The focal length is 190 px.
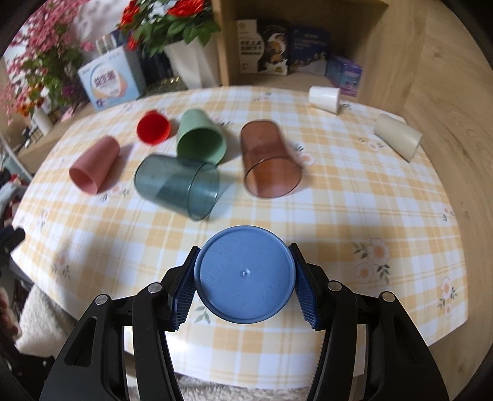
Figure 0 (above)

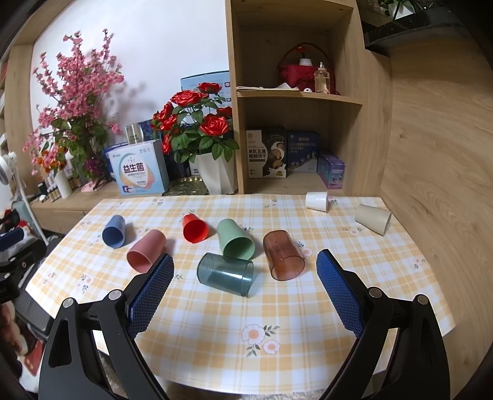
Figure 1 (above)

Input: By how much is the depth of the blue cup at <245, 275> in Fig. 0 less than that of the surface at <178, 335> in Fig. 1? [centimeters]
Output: 17.0 centimeters.
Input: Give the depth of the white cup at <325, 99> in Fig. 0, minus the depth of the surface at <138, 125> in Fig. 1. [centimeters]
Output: -41.3 centimeters.
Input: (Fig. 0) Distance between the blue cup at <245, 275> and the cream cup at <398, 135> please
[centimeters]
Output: 39.8 centimeters.
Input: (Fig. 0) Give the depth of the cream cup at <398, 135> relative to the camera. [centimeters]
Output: 27.1 centimeters.
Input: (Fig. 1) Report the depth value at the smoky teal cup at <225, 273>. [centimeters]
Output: 31.4 centimeters.
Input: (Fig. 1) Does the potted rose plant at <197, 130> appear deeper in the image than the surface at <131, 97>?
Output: No.
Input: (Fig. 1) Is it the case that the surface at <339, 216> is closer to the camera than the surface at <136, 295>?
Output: No.
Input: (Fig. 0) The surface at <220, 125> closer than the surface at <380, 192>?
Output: No.
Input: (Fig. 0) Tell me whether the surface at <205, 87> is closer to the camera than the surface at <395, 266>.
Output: No.
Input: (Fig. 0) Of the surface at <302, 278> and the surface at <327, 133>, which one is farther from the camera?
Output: The surface at <327, 133>.
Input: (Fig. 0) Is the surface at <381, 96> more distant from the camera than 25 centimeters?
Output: Yes.
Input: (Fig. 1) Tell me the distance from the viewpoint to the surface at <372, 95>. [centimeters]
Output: 44.0 centimeters.
